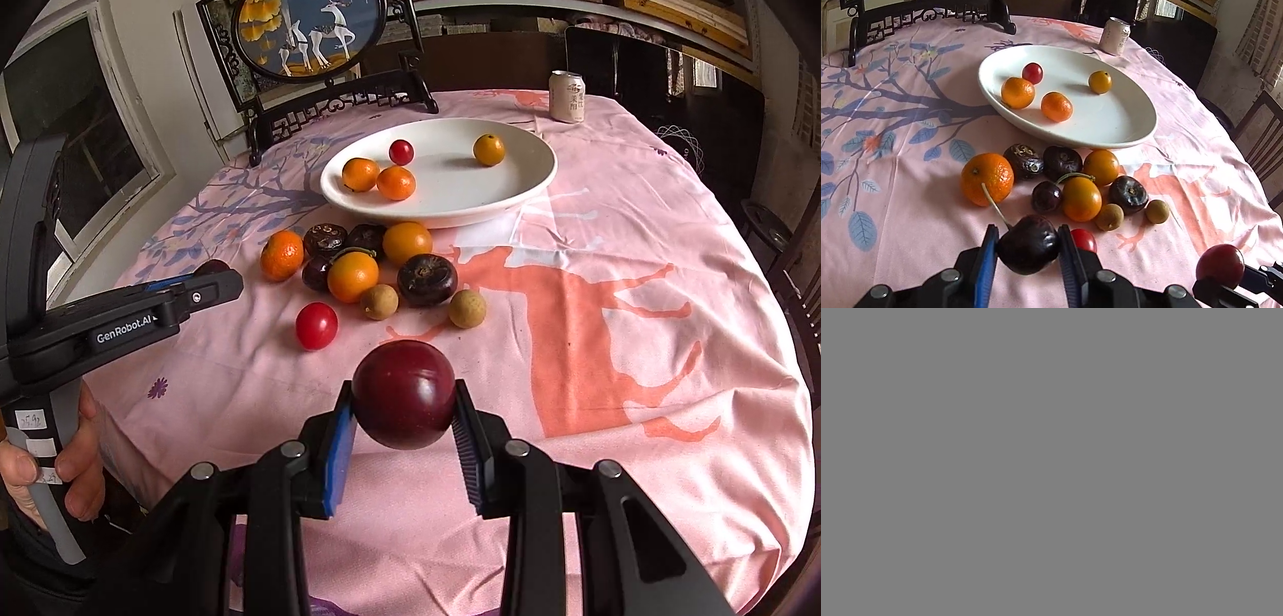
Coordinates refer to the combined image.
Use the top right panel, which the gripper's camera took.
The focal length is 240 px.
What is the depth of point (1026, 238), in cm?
10.7
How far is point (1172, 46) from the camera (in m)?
1.118
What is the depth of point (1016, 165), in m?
0.211
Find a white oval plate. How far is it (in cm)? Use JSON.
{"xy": [1124, 125], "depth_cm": 30.5}
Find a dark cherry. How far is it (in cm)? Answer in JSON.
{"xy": [1029, 249], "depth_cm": 10.5}
